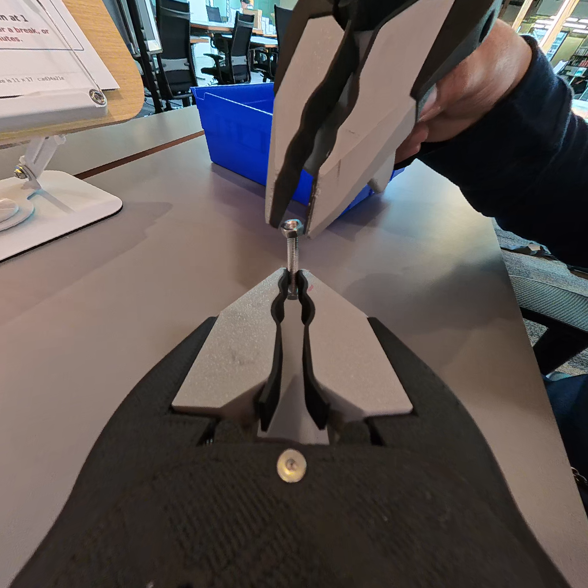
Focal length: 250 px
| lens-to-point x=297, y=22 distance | 124 millimeters |
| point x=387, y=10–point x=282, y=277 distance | 129 millimeters |
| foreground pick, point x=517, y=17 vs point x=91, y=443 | point x=91, y=443 |
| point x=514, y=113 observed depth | 162 millimeters |
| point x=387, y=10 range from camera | 111 millimeters |
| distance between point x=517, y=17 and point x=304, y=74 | 8189 millimeters |
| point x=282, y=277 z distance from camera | 122 millimeters |
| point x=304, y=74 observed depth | 117 millimeters |
